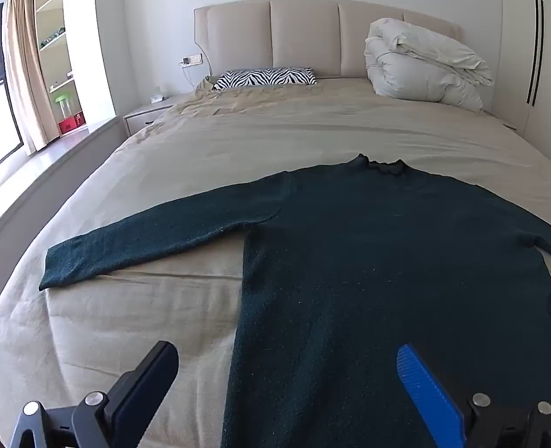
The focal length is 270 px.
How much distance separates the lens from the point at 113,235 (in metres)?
0.339

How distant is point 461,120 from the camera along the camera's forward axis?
2.541 ft

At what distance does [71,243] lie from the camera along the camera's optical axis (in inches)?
12.84

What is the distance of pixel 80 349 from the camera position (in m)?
0.200

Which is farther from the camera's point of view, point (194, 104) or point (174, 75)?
point (174, 75)

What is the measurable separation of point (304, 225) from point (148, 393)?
0.883 ft

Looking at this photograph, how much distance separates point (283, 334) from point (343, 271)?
9.2 cm

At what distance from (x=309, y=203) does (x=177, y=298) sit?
0.685 ft

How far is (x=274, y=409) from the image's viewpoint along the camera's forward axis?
0.505 feet

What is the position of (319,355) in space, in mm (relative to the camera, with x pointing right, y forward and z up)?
(33, 186, -100)

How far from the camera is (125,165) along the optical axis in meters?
0.565

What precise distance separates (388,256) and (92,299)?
345 mm

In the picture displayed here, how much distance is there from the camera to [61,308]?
242 millimetres

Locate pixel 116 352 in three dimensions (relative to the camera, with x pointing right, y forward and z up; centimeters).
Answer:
(-15.4, 20.1, -11.5)

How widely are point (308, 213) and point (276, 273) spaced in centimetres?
11.1

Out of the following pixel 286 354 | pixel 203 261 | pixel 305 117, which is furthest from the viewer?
pixel 305 117

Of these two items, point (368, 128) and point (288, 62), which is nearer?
point (368, 128)

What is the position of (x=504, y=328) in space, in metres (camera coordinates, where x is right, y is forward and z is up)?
(0.227, 0.177, -0.094)

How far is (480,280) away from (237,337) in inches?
10.41

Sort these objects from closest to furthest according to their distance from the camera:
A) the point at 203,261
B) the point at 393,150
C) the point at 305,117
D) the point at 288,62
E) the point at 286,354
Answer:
the point at 286,354
the point at 203,261
the point at 393,150
the point at 305,117
the point at 288,62

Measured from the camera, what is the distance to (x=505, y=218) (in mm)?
309

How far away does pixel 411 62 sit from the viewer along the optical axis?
90.1cm

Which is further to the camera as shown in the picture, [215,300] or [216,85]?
[216,85]
